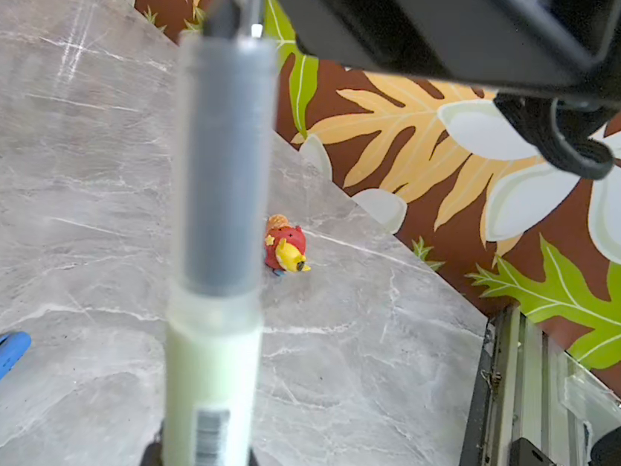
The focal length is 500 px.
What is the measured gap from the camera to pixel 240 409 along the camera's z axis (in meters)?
0.063

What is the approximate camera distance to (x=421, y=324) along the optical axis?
55.7 cm

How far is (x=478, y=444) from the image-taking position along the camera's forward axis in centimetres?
49.0

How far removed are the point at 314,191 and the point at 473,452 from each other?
0.927 feet

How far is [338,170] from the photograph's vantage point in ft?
2.328

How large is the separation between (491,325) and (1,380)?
560 mm

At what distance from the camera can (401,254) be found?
62.6 cm

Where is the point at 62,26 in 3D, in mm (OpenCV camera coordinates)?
(-288, -226, 524)

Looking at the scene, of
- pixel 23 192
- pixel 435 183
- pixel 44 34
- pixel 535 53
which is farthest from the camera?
pixel 435 183

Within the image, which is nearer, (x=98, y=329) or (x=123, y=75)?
(x=98, y=329)

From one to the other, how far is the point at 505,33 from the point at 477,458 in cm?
45.8

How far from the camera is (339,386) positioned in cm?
43.0

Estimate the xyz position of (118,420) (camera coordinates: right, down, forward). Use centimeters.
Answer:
(-11.7, 10.7, 29.6)

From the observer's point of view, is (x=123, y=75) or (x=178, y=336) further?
(x=123, y=75)

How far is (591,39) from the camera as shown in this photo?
0.267 feet

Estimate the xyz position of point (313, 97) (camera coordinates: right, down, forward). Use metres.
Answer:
(0.000, -0.172, 0.682)

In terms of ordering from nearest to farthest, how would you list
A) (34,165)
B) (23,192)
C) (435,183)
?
(23,192)
(34,165)
(435,183)

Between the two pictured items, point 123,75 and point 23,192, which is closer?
point 23,192

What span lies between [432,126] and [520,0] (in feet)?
1.937

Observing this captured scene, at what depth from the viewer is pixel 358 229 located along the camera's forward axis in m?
0.611

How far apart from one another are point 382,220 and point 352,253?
160 millimetres

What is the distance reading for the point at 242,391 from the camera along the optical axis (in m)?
0.061

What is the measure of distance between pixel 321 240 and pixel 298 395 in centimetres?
19.0
